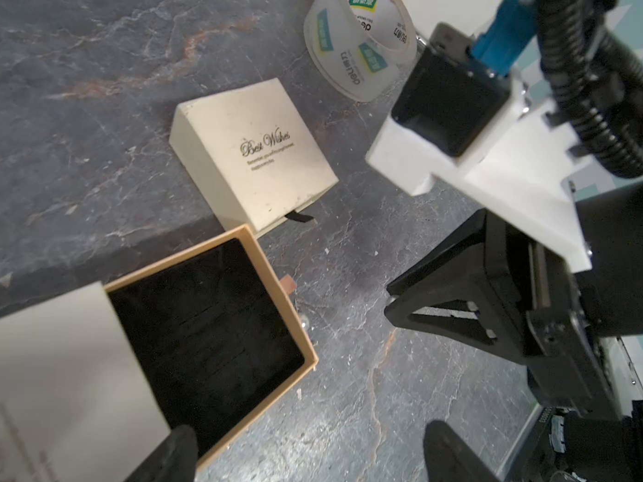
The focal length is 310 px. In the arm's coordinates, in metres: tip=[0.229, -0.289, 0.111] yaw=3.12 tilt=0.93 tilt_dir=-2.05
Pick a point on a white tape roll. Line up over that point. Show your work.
White tape roll: at (358, 33)
Where the gripper would land: (231, 420)
Error right in the picture ≈ 0.077 m
Error up in the picture ≈ 0.278 m
Picture right, in the arm's axes = (cos(yaw), sin(yaw)) = (cos(3.12), sin(3.12)) = (-1.000, 0.022)
Picture up, in the arm's axes = (-sin(yaw), cos(yaw)) = (-0.022, -1.000)
Move = error right * picture right + error up * picture up = 0.077 * (-1.000, 0.022) + 0.278 * (-0.022, -1.000) = (-0.083, -0.276) m
Goal = tip + move = (0.229, -0.289) + (-0.083, -0.276) = (0.146, -0.565) m
Length of the move = sqrt((-0.083)^2 + (-0.276)^2) = 0.288 m
Lined up already (within 0.02 m)? 0.288 >= 0.02, so no
